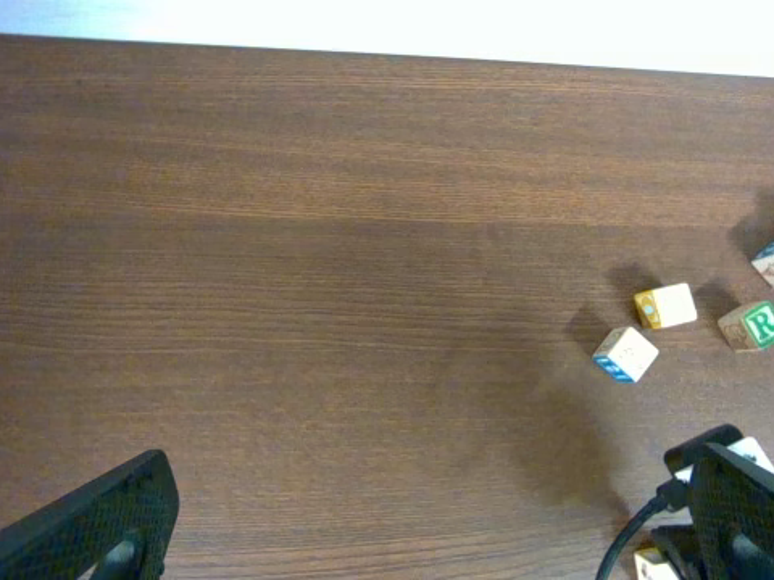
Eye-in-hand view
will need to grip the block at column 626, row 353, how wide is it
Answer in millimetres.
=> 36
